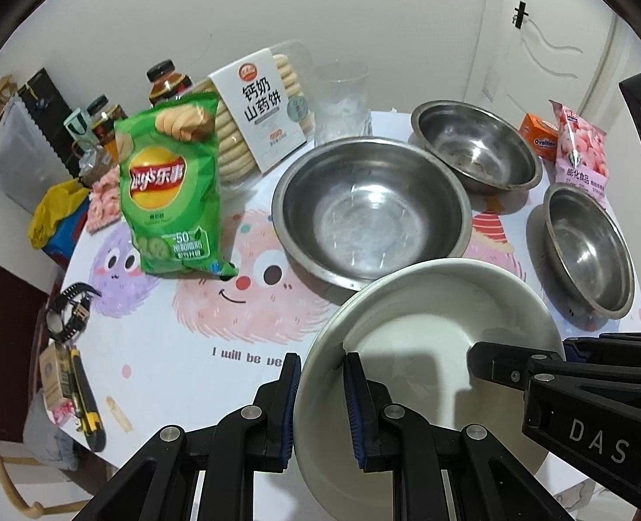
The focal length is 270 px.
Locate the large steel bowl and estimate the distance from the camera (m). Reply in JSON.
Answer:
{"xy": [372, 212], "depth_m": 0.290}

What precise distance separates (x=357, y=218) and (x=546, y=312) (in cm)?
22.6

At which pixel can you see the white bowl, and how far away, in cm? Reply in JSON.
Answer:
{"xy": [432, 334], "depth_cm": 12.5}

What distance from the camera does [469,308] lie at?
0.111m

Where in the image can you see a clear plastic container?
[342,102]

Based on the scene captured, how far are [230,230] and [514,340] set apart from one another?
28.7 centimetres

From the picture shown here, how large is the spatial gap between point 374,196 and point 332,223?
2.40 inches

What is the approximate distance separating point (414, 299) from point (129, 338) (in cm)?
30.5

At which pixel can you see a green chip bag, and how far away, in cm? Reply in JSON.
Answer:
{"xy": [171, 185], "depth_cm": 21.6}

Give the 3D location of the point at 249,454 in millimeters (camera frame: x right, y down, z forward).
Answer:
(-20, 53, 59)

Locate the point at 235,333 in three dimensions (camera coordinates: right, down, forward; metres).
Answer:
(-0.081, 0.068, 0.241)

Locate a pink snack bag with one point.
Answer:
(581, 150)

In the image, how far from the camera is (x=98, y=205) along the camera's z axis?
1.078 feet

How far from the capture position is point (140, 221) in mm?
217

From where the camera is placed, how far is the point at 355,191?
11.85 inches

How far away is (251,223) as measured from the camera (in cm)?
29.9

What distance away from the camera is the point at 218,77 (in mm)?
225

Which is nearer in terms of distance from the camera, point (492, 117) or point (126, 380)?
point (126, 380)

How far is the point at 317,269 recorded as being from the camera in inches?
8.12

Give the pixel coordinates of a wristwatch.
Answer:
(70, 310)

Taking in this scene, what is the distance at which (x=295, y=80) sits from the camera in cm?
29.9

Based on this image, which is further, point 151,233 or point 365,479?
point 151,233

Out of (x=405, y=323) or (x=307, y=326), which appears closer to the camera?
(x=405, y=323)
